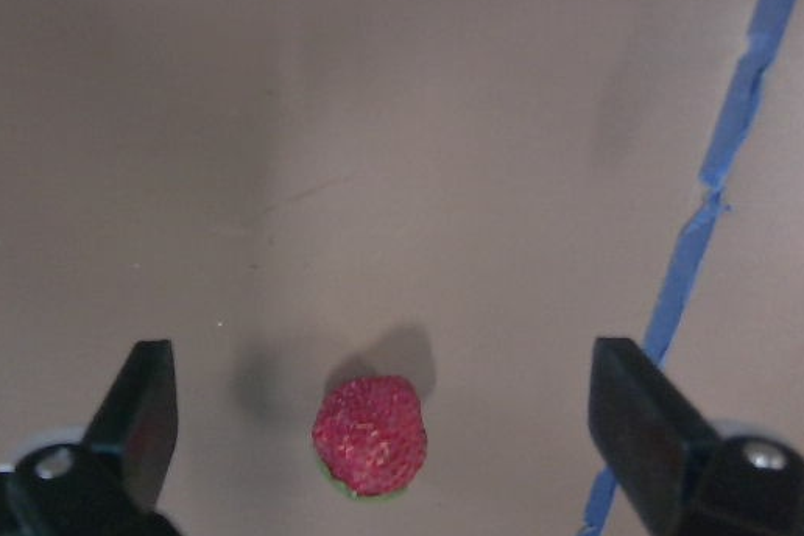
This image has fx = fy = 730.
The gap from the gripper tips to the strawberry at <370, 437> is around 42 mm.
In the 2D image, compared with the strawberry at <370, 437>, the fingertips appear higher.
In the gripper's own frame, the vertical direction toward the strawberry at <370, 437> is down.
